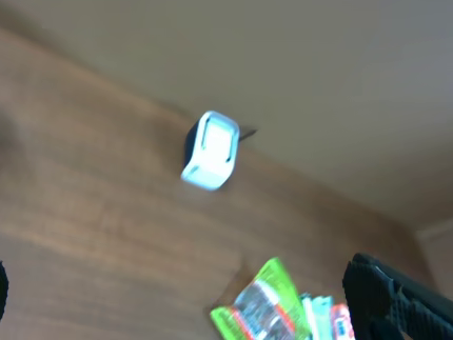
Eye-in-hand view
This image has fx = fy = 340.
Ranked by vertical place in the image, with rank 1 nearest the top edge, which of the white box-shaped plastic scanner or the green packet seen at (264, 317) has the higher-numbered rank? Return JSON. -> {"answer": "the green packet"}
Reading the picture as a north-up map, is the white box-shaped plastic scanner further south than the green packet seen at (264, 317)? Return JSON. -> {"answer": "no"}
